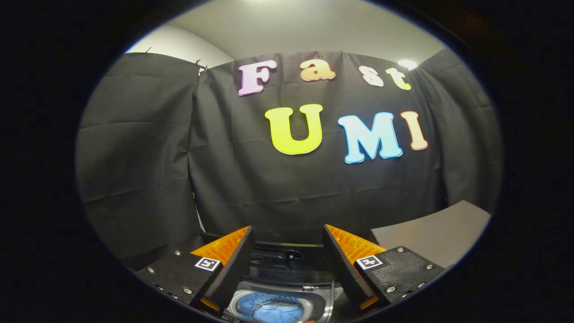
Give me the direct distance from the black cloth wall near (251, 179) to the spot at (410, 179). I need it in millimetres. ~951 mm
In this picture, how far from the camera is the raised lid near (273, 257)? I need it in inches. ~9.7 in
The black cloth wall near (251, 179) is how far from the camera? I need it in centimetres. ~76.2 cm
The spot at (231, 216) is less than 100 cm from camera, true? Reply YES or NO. YES
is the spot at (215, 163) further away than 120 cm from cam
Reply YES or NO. NO
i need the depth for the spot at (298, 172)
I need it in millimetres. ~781 mm
